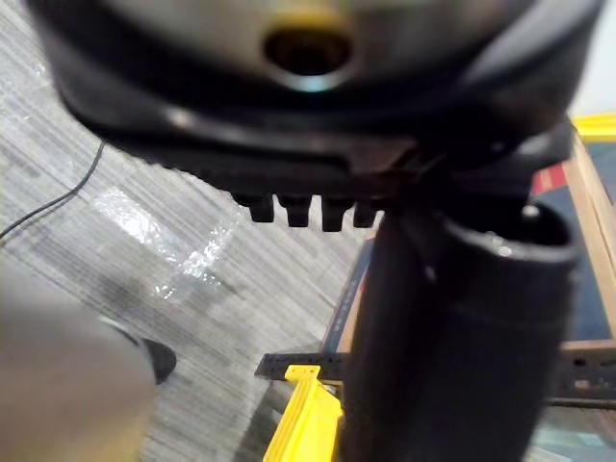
[request] Can you tell if pixel <360, 419> is more than 100 millimeters away from the camera? (Y/N)
[reply] N
[request] Looking at this photo, is pixel <459, 354> farther from the camera than pixel <203, 327>? (Y/N)
[reply] N
[request] How far apart are pixel <150, 230> and pixel <360, 419> in real space, point to point in millimeters?
[reply] 659 millimeters
[request] What is the Euclidean distance between pixel <266, 312> and pixel <283, 351> in millimeters?
[reply] 102 millimeters
[request] Pixel <266, 312> is how far from the camera in millimeters?
[reply] 692 millimeters
